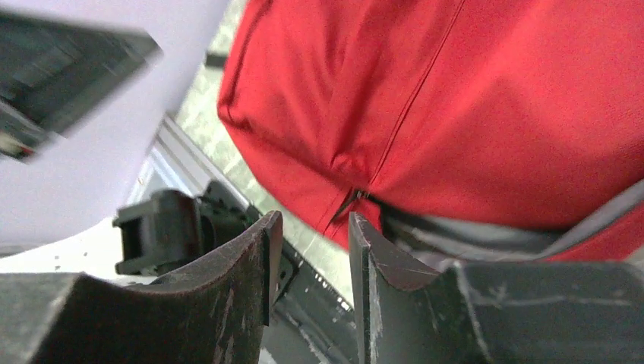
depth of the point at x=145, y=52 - 0.188 meters
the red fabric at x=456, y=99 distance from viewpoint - 0.226 meters
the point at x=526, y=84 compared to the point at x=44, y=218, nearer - The point at x=526, y=84
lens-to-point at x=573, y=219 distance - 0.204 meters
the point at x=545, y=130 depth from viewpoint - 0.185 meters
